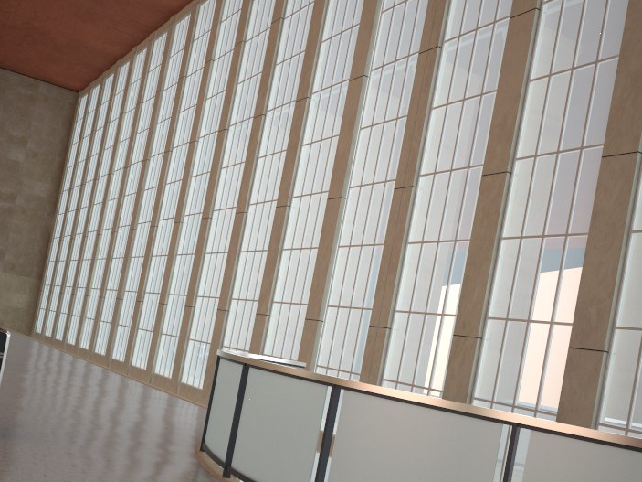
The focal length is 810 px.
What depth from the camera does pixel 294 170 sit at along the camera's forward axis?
25.9 metres

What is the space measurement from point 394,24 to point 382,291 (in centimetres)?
767

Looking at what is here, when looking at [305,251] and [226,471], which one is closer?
[226,471]

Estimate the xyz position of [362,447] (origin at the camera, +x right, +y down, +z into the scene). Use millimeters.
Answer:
(462, 2311, 8888)

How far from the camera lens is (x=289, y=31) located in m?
28.9

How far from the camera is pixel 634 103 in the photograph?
14550mm

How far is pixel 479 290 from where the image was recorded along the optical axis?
16.8 m

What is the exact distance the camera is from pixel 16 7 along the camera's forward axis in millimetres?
44878

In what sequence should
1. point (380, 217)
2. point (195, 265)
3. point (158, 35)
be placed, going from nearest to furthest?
point (380, 217), point (195, 265), point (158, 35)

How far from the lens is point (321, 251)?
2308cm

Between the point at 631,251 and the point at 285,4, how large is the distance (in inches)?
749

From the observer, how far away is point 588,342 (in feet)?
46.1

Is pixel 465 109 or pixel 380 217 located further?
pixel 380 217

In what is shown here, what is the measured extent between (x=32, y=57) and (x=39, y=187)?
9.27 m

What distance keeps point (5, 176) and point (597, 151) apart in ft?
163

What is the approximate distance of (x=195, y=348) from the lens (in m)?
30.1

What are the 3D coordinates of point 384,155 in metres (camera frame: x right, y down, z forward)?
(1.66, -2.24, 21.68)

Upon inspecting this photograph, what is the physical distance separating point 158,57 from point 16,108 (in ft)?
62.2

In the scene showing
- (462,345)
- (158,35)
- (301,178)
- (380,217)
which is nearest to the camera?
(462,345)

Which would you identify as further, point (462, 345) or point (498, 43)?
point (498, 43)

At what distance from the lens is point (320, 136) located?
82.5ft

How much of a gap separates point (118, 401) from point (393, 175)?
8952mm

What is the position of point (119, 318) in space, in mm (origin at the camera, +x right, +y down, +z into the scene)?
(-9890, 3801, 39446)
